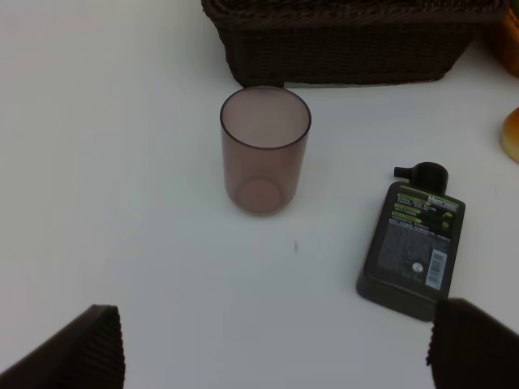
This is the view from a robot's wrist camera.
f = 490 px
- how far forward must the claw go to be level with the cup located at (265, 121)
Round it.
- 30 centimeters.
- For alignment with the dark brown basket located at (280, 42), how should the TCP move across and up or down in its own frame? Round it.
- 1 centimeter right, 3 centimeters up.
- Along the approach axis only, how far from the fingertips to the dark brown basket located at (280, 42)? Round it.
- 39 centimeters.
